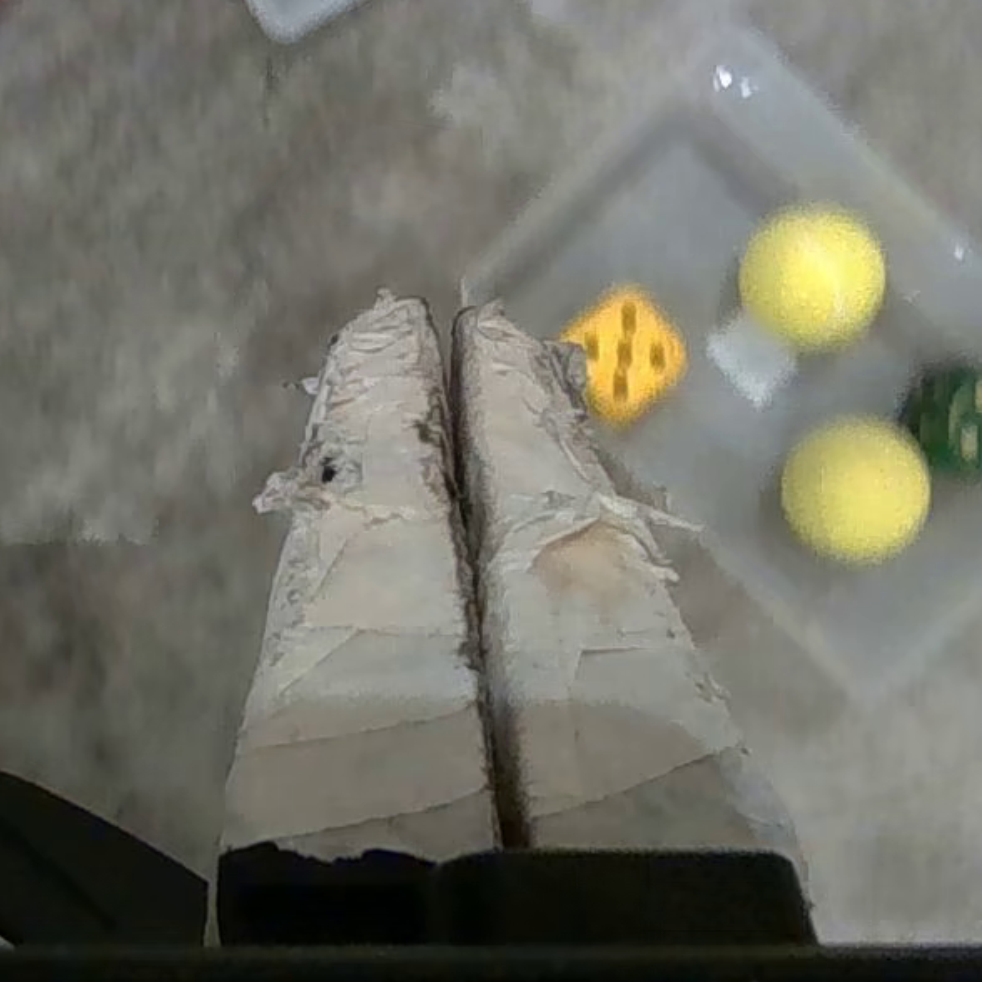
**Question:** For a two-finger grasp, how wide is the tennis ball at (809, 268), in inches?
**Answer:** 2.7 inches

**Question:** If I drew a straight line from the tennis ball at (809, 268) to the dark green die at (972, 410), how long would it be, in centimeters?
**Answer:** 10.0 centimeters

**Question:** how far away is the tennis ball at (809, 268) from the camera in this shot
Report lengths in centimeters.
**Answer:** 49.3 centimeters

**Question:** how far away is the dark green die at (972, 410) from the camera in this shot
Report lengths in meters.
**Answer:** 0.492 meters

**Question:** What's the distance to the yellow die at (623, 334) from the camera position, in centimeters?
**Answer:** 50.4 centimeters

